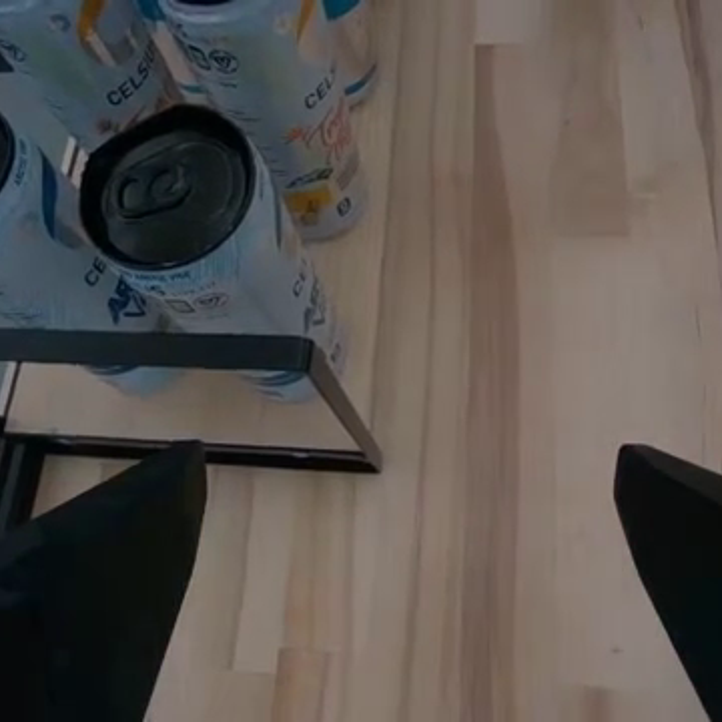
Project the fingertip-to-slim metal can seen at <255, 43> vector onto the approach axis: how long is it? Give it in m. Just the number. 0.154
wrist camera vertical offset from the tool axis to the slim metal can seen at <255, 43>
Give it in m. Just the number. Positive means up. 0.085
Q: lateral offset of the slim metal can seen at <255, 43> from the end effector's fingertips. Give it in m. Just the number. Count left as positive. 0.051
